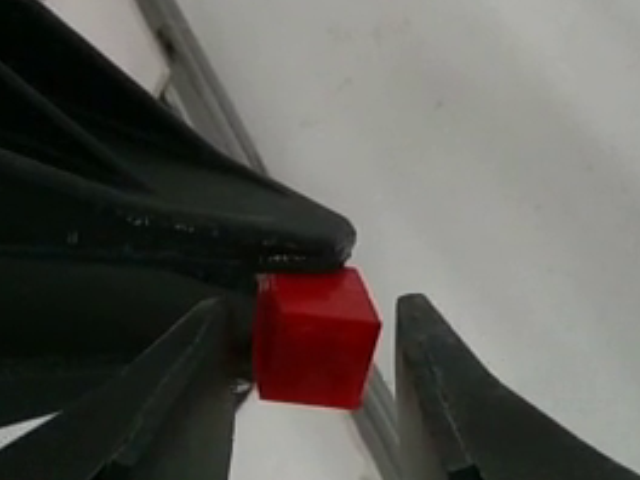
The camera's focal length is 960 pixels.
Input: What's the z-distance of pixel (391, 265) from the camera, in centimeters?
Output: ~45.1 centimeters
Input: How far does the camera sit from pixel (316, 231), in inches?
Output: ~6.2 inches
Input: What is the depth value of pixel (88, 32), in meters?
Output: ~0.708 meters
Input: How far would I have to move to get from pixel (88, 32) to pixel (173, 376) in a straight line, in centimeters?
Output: ~64.3 centimeters
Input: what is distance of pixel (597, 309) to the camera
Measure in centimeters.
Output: ~35.9 centimeters
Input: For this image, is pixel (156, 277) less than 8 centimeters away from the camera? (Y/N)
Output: N
